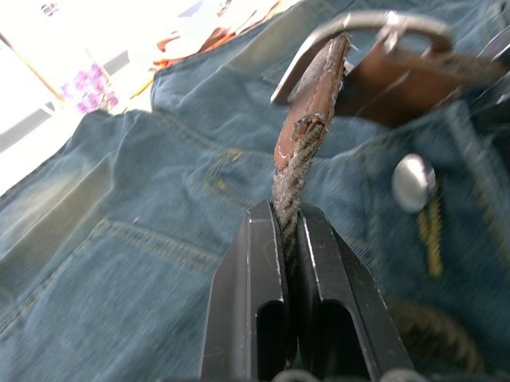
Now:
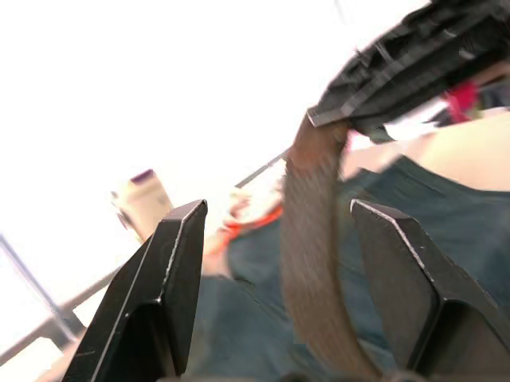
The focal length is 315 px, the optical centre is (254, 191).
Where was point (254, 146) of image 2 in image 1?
out of view
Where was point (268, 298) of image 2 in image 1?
[190, 126]
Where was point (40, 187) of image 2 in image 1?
out of view
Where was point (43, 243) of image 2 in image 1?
out of view
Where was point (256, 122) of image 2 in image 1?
out of view
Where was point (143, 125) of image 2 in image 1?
out of view
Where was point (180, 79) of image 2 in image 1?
out of view
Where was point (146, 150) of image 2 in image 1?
out of view
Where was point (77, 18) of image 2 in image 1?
out of view
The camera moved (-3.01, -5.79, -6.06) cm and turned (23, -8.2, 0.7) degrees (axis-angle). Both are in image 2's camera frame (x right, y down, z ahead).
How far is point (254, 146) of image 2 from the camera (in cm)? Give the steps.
In image 1: out of view, so can't triangulate
Depth by eye ≈ 95.9 cm
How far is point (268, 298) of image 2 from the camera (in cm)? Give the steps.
In image 1: (190, 126)
Lens distortion: small
Corrected for the turn = (190, 126) rotated by (-23, 8.2, -0.7) degrees = (237, 255)
Shift in y = 255 - 298 = -43 px
Pixels from centre = 255 - 191 = 64 px
Depth = (focal length × move down - pixels from centre × move ahead) / shift = (315 × (-5.79) - 64 × (-6.06)) / (-43) = (-1823.85 - (-387.84)) / (-43) = -1436.01 / (-43) = 33.4 cm
